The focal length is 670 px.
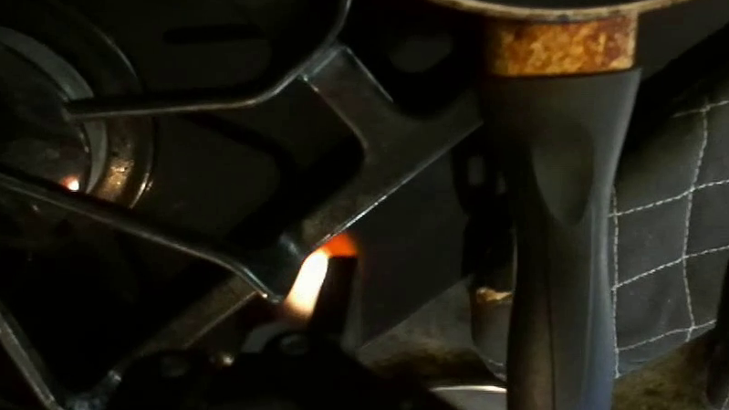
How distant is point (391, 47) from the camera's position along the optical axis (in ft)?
0.798

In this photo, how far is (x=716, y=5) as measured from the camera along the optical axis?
0.238m

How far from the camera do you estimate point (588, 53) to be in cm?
16.2

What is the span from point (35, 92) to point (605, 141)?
198 millimetres

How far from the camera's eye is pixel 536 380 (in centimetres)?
18.9

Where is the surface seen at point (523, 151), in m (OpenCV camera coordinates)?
(0.041, -0.014, 0.171)

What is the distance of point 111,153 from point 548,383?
184mm

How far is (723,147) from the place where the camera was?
0.240m

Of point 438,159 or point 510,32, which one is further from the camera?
point 438,159

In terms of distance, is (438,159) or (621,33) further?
(438,159)

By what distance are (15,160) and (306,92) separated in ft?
0.364

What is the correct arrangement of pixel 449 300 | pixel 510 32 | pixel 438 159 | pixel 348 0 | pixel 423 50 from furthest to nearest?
pixel 449 300 → pixel 438 159 → pixel 423 50 → pixel 348 0 → pixel 510 32

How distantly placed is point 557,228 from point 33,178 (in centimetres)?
16.8

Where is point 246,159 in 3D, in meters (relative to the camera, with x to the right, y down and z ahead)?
(-0.047, -0.018, 0.272)

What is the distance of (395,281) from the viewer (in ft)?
0.989

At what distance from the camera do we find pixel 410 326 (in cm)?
32.1

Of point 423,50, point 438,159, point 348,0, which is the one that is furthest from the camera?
point 438,159

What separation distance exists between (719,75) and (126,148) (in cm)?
22.6

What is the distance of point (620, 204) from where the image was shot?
0.246m

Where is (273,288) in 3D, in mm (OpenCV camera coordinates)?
(-32, 30, 243)

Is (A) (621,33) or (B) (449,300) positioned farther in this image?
(B) (449,300)

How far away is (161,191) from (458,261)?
12.9 cm

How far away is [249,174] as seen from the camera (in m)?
0.276
